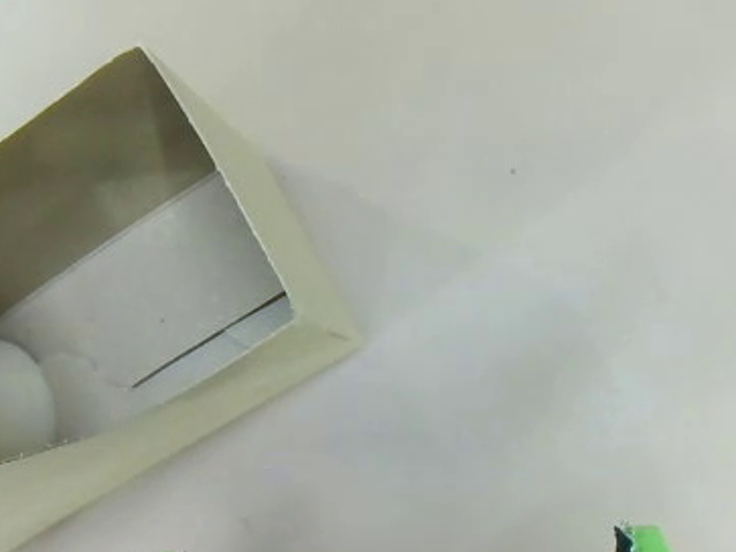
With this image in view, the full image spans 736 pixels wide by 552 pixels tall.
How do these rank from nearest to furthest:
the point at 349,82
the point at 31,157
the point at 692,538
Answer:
1. the point at 31,157
2. the point at 692,538
3. the point at 349,82

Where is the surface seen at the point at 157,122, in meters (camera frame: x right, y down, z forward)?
(-0.062, -0.046, 0.209)

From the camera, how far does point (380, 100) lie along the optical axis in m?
0.260

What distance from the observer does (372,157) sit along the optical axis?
0.256 m

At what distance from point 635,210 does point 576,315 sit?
0.138 feet

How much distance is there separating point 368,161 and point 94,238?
0.102 metres

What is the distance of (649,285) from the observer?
0.763 ft

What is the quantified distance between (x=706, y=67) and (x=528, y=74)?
0.067 meters

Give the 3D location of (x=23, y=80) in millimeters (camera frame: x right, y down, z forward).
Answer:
(-149, -88, 290)

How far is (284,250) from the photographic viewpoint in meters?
0.197

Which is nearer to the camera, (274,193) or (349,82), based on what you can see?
(274,193)

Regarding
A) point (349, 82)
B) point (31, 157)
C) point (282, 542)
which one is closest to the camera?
point (31, 157)

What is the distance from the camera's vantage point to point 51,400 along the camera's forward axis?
25.7 cm

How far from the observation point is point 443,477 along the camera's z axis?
232mm

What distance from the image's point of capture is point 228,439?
0.804 ft

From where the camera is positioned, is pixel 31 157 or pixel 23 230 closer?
pixel 31 157

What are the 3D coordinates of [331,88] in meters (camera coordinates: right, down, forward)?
(-0.013, -0.069, 0.264)

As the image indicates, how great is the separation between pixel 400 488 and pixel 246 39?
0.176m

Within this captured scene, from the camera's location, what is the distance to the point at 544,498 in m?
0.225

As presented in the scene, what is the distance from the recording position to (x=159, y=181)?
0.800ft

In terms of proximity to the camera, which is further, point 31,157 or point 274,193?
point 274,193

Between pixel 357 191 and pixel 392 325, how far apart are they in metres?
0.048

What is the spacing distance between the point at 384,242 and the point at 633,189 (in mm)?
87
